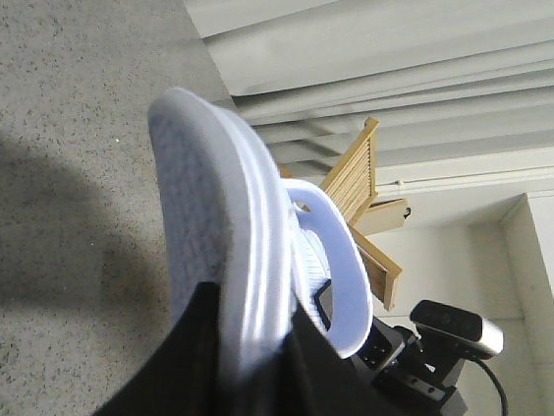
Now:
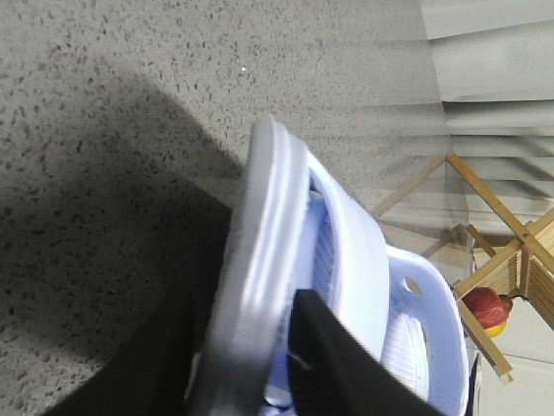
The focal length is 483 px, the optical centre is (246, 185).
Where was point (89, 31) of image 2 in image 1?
out of view
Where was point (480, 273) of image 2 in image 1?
hidden
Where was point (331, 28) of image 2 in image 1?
[67, 9]
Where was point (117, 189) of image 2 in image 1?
out of view
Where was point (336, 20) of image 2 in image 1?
[72, 3]
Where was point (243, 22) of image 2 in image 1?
out of view
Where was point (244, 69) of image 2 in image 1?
out of view
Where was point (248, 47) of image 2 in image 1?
out of view
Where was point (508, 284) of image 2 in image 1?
hidden
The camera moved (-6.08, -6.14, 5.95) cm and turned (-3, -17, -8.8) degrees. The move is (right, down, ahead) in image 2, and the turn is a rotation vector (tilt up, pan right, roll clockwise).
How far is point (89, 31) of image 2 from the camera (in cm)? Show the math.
Match in image 1: out of view, so can't triangulate
Estimated depth ≈ 16.0 cm
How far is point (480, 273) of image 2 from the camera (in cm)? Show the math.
Match in image 1: hidden, so can't triangulate
Estimated depth ≈ 82.8 cm
